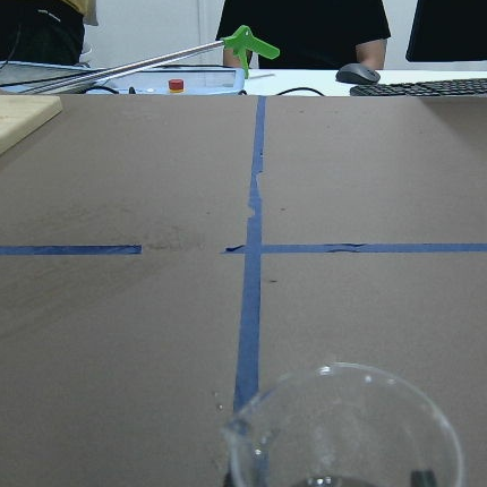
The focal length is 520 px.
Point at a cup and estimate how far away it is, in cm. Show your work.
Pixel: (341, 424)
Endpoints: (228, 424), (450, 424)
Apparent size = 450 - 228 = 222 px
Real size ≈ 9.1 cm
Distance = focal length × real size / apparent size = 520 × 9.1 / 222 = 21.3 cm
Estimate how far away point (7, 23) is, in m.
1.54
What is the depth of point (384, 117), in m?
0.61
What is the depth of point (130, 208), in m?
0.39
